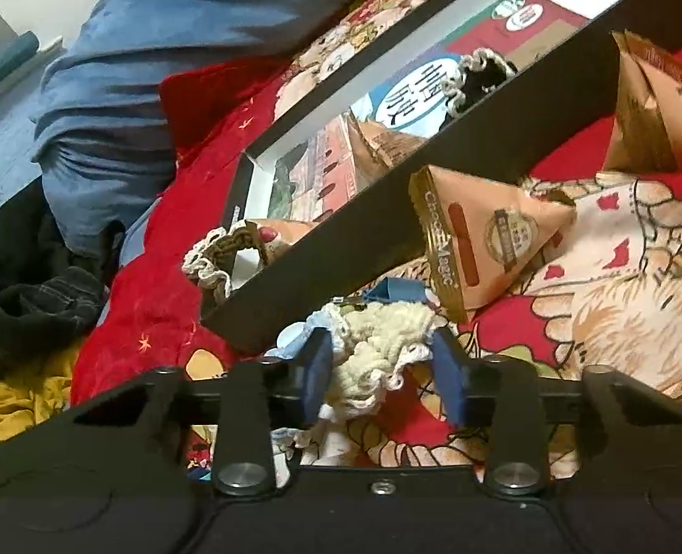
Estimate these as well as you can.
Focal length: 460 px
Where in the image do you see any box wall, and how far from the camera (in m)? [384, 218], 0.202 m
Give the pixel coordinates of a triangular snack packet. [485, 239]
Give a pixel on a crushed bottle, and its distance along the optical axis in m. I can't tell, because I don't see any crushed bottle.
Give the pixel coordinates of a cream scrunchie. [379, 355]
